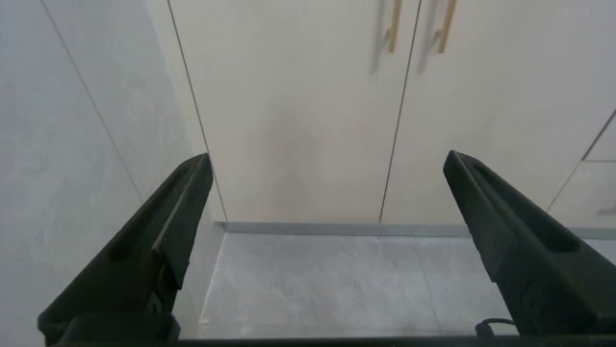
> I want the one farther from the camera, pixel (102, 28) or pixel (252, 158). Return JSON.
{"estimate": "pixel (252, 158)"}
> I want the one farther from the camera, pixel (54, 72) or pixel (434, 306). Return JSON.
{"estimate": "pixel (434, 306)"}
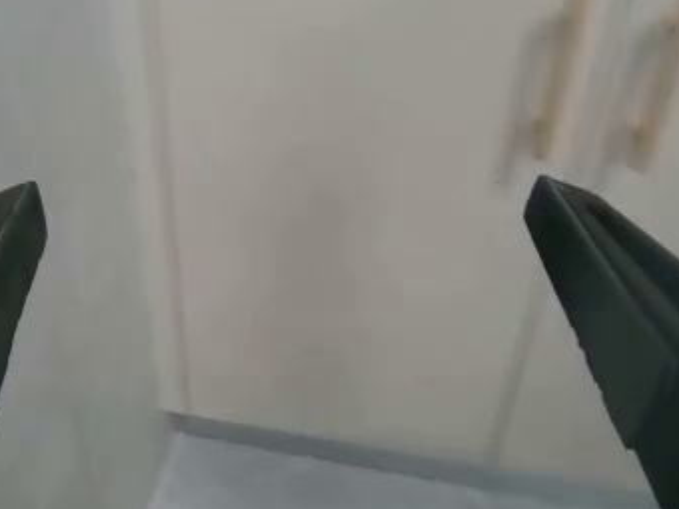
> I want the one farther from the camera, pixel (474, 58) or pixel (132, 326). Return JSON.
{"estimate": "pixel (132, 326)"}
